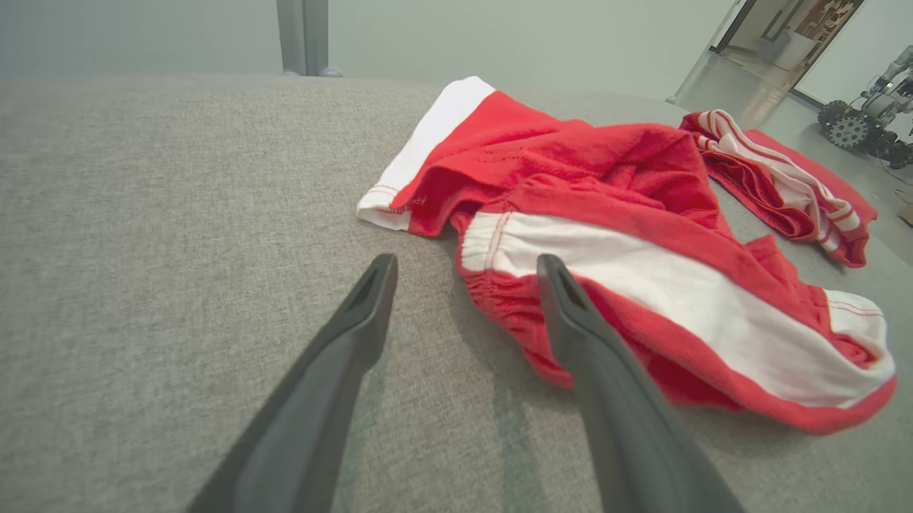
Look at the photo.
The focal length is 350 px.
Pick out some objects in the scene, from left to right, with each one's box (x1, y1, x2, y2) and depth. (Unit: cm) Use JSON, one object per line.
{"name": "red and white shirt", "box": [357, 77, 895, 433], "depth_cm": 12.3}
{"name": "red striped cloth", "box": [680, 110, 877, 267], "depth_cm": 28.1}
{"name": "white bin", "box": [774, 31, 816, 71], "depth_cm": 333.9}

